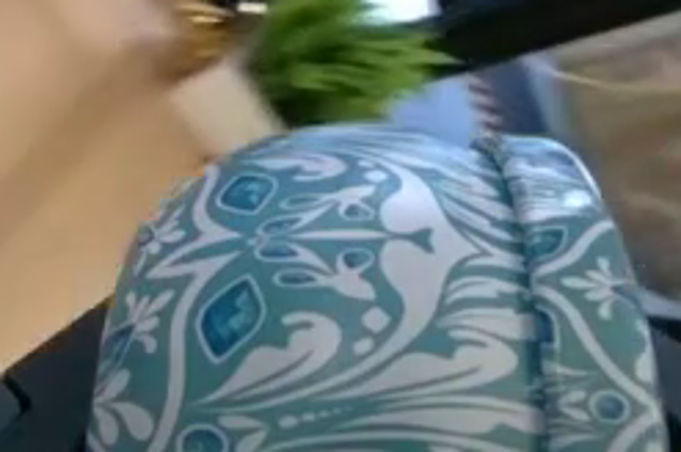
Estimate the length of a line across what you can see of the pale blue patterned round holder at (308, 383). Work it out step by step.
Real span ≈ 4.1 cm
Endpoints: (97, 383), (654, 383)
Span in pixels = 654 - 97 = 557 px
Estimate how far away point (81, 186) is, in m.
0.499
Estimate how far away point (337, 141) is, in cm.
8.2
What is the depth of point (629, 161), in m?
3.371
